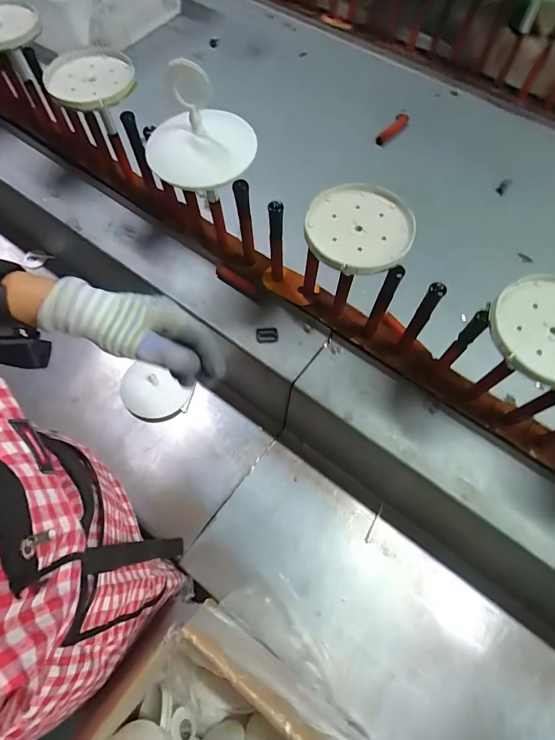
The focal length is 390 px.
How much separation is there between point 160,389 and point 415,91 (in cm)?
83.9

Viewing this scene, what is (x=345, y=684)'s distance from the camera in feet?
1.730

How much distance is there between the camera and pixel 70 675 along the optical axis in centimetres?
34.6

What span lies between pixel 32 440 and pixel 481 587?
0.631 m

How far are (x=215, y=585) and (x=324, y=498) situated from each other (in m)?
0.210

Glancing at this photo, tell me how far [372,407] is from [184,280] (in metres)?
0.346

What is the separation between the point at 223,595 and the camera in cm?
57.1

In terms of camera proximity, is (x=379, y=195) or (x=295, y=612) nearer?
(x=379, y=195)

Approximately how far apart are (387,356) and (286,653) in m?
0.413

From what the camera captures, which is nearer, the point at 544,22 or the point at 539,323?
the point at 539,323

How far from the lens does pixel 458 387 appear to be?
0.502m

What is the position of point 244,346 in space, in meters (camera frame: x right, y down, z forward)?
(-0.048, -0.034, 0.559)

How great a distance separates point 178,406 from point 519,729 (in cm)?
67.2

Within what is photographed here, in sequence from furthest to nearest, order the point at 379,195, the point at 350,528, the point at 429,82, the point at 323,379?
the point at 429,82 → the point at 350,528 → the point at 323,379 → the point at 379,195

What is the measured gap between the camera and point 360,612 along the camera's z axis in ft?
1.876

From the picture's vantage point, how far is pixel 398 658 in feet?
1.806

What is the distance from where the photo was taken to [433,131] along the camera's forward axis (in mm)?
888

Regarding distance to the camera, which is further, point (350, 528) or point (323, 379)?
point (350, 528)

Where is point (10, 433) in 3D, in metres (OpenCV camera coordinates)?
(-0.203, 0.048, 0.295)

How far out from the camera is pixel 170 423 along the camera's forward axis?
681 millimetres

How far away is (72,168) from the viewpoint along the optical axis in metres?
0.668

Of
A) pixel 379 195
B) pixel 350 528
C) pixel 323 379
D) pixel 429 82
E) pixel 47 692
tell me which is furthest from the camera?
pixel 429 82

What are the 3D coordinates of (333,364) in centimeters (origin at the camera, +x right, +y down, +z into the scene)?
(7.8, -0.8, 54.1)
